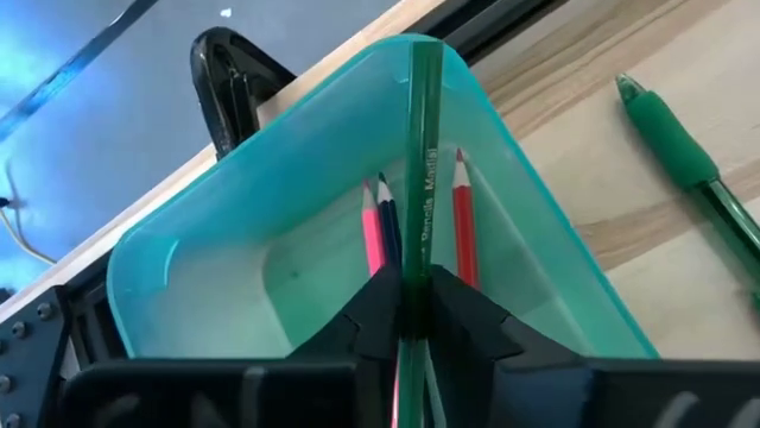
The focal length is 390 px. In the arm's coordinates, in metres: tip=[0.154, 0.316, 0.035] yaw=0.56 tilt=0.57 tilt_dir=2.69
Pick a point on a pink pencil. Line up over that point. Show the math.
Pink pencil: at (374, 239)
Going straight down, the gripper lands at: (446, 279)
Gap right in the image ≈ -0.028 m
Gap up in the image ≈ 0.015 m
Image right, in the arm's axes = (cos(yaw), sin(yaw)) = (cos(0.56), sin(0.56)) = (0.847, 0.531)
Image up, in the arm's axes = (-sin(yaw), cos(yaw)) = (-0.531, 0.847)
Move = gap right * image right + gap up * image up = -0.028 * (0.847, 0.531) + 0.015 * (-0.531, 0.847) = (-0.032, -0.002) m
Goal = tip + move = (0.154, 0.316) + (-0.032, -0.002) = (0.122, 0.314) m
Length of the move = sqrt((-0.032)^2 + (-0.002)^2) = 0.032 m
Already lined up (within 0.02 m)? 0.032 >= 0.02, so no
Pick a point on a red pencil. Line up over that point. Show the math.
Red pencil: at (462, 220)
Going straight down, the gripper lands at: (446, 279)
Gap right in the image ≈ 0.008 m
Gap up in the image ≈ 0.022 m
Image right, in the arm's axes = (cos(yaw), sin(yaw)) = (cos(0.56), sin(0.56)) = (0.847, 0.531)
Image up, in the arm's axes = (-sin(yaw), cos(yaw)) = (-0.531, 0.847)
Move = gap right * image right + gap up * image up = 0.008 * (0.847, 0.531) + 0.022 * (-0.531, 0.847) = (-0.005, 0.023) m
Goal = tip + move = (0.154, 0.316) + (-0.005, 0.023) = (0.149, 0.339) m
Length of the move = sqrt((-0.005)^2 + 0.023^2) = 0.024 m
Already lined up (within 0.02 m)? 0.024 >= 0.02, so no
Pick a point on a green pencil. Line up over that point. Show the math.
Green pencil: at (422, 168)
Going straight down, the gripper lands at: (446, 279)
Gap right in the image ≈ 0.008 m (measured parallel to the ground, though from here the point appears left of the landing spot)
Gap up in the image ≈ 0.026 m
Image right, in the arm's axes = (cos(yaw), sin(yaw)) = (cos(0.56), sin(0.56)) = (0.847, 0.531)
Image up, in the arm's axes = (-sin(yaw), cos(yaw)) = (-0.531, 0.847)
Move = gap right * image right + gap up * image up = 0.008 * (0.847, 0.531) + 0.026 * (-0.531, 0.847) = (-0.007, 0.026) m
Goal = tip + move = (0.154, 0.316) + (-0.007, 0.026) = (0.147, 0.342) m
Length of the move = sqrt((-0.007)^2 + 0.026^2) = 0.027 m
Already lined up (within 0.02 m)? 0.027 >= 0.02, so no
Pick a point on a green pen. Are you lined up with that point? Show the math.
Green pen: at (683, 156)
Going straight down, the gripper lands at: (446, 279)
Gap right in the image ≈ 0.082 m
Gap up in the image ≈ 0.041 m
Image right, in the arm's axes = (cos(yaw), sin(yaw)) = (cos(0.56), sin(0.56)) = (0.847, 0.531)
Image up, in the arm's axes = (-sin(yaw), cos(yaw)) = (-0.531, 0.847)
Move = gap right * image right + gap up * image up = 0.082 * (0.847, 0.531) + 0.041 * (-0.531, 0.847) = (0.048, 0.078) m
Goal = tip + move = (0.154, 0.316) + (0.048, 0.078) = (0.202, 0.394) m
Length of the move = sqrt(0.048^2 + 0.078^2) = 0.092 m
Lined up (within 0.02 m)? 0.092 >= 0.02, so no
